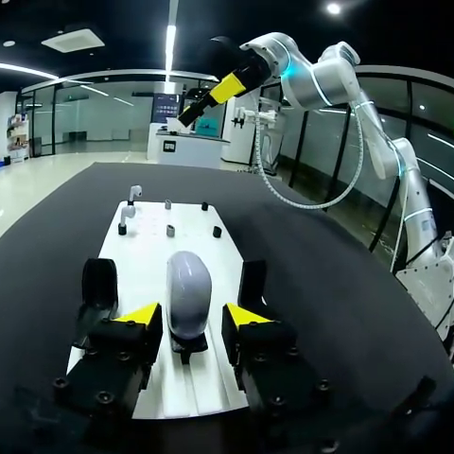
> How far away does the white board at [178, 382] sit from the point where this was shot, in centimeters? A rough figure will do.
10 centimeters
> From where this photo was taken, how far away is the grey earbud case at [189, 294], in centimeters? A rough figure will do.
9 centimeters
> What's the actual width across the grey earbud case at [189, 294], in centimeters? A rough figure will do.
2 centimeters
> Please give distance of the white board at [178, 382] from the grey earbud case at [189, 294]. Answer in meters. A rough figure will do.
0.06 meters
